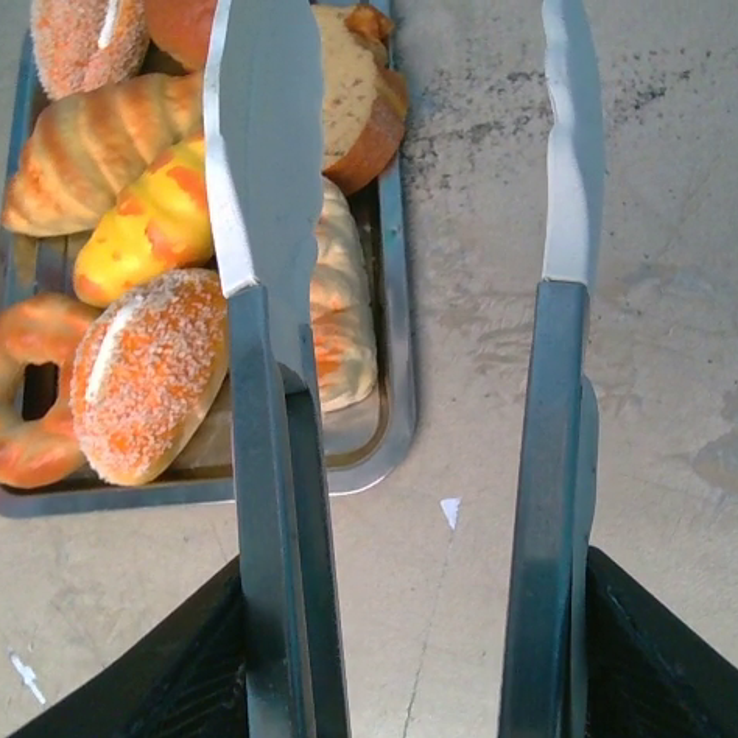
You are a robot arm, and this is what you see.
physical length of the bread at (x=92, y=140): 13.0 cm
